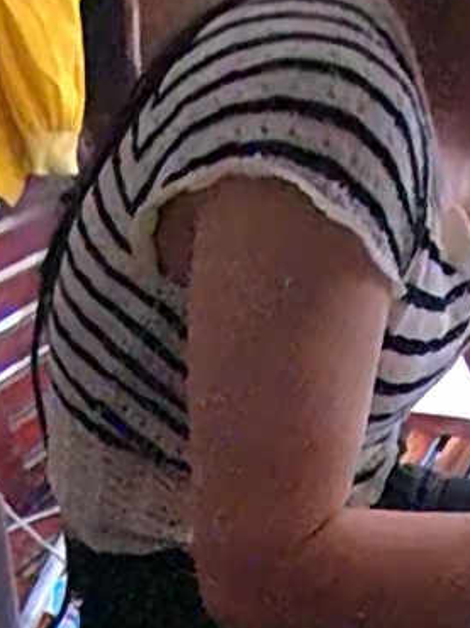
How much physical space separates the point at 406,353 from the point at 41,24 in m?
0.66

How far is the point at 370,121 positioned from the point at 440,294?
0.17 m

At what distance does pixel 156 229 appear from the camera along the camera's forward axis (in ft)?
1.65

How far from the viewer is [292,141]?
43.2 centimetres

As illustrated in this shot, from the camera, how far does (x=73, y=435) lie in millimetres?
637

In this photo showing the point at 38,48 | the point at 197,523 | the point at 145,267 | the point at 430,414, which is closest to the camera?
the point at 145,267

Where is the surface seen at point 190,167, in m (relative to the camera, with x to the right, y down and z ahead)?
(-0.021, -0.069, 0.478)

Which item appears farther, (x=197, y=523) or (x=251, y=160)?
(x=197, y=523)

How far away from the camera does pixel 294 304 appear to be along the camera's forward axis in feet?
1.52

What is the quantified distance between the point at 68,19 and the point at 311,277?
0.75 metres

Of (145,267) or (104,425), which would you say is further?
(104,425)

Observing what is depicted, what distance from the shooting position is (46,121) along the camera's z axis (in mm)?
1076

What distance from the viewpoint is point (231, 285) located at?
1.570ft

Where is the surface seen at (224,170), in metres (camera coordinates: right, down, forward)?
(-0.005, -0.065, 0.455)

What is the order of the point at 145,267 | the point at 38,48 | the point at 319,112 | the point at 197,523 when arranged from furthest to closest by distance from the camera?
the point at 38,48, the point at 197,523, the point at 145,267, the point at 319,112

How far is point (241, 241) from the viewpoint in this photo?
0.46 meters

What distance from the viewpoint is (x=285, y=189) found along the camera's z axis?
433 millimetres

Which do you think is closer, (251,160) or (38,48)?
(251,160)

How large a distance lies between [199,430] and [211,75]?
0.19m

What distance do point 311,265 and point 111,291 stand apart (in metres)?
0.16

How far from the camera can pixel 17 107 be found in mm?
1050

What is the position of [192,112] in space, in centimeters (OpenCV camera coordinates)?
(-2.0, -9.5, 48.0)

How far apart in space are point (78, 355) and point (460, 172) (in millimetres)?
251
